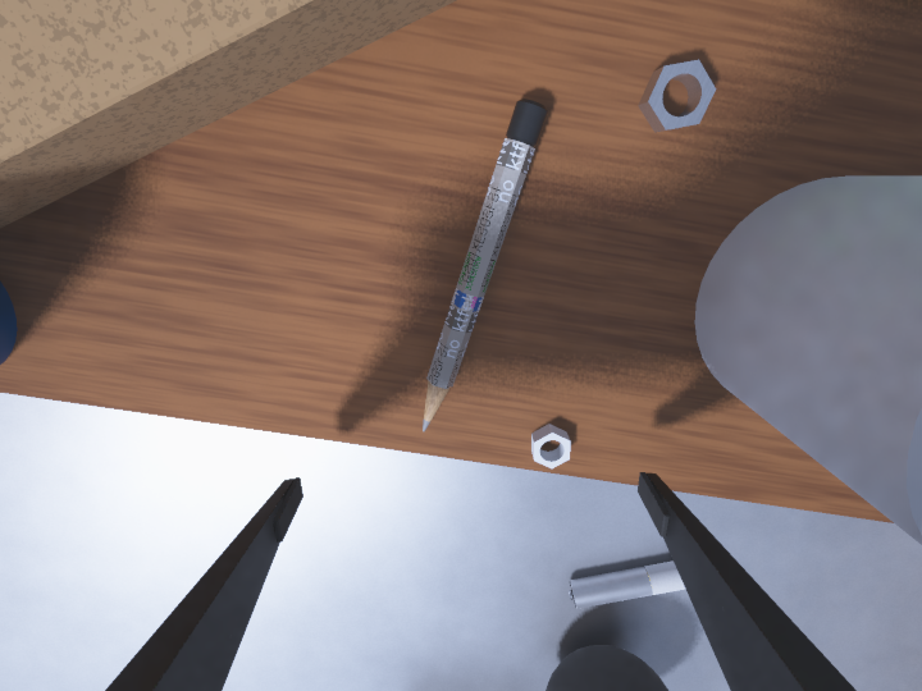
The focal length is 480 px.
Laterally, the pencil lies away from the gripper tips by 0.4 centimetres to the right.
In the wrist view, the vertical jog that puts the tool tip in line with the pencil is 7.3 centimetres up.
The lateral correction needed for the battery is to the right.
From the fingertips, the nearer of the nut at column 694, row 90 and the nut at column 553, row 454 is the nut at column 553, row 454.
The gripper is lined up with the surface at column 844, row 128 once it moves 11.1 centimetres to the right and 10.7 centimetres up.
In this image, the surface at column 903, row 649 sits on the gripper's right.
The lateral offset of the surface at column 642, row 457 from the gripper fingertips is 6.5 centimetres to the right.
